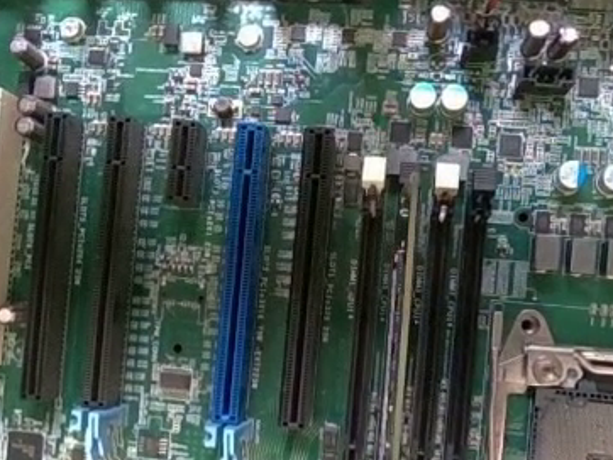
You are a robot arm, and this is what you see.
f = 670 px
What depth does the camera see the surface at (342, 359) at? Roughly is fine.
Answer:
~20 centimeters
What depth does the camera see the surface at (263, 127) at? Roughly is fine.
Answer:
~20 centimeters
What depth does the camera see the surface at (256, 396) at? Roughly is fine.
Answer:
~20 centimeters
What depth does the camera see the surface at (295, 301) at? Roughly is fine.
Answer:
~20 centimeters
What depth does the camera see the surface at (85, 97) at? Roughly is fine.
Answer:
~22 centimeters
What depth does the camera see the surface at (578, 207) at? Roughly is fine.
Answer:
~20 centimeters
